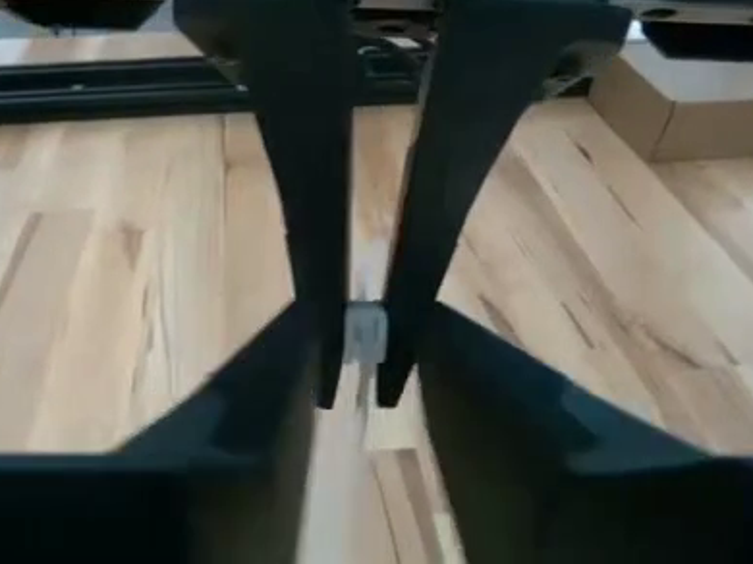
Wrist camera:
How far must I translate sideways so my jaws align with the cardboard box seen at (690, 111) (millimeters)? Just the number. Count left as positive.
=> -252
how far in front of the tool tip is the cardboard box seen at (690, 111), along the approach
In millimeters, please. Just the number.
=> 343
